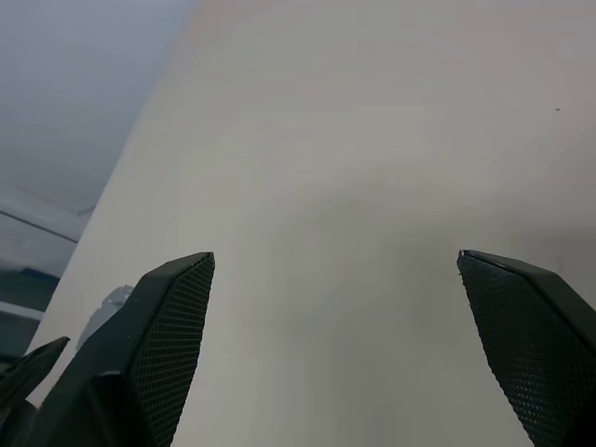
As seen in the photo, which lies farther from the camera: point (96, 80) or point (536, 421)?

Point (96, 80)

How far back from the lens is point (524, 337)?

7.3 centimetres

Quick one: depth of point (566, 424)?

6.2 centimetres

